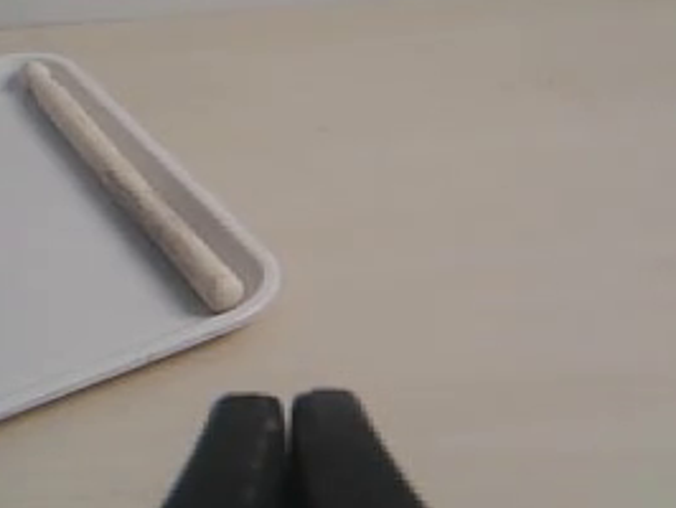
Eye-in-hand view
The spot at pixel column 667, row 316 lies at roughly 19 inches from the camera.
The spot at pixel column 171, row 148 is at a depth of 23 inches.
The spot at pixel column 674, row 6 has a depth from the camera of 28 inches.
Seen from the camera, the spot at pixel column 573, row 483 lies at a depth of 16 inches.
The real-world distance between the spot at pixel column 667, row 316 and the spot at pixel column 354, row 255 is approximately 5 inches.
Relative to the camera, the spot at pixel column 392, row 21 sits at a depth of 27 inches.
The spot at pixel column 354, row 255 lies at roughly 20 inches from the camera.
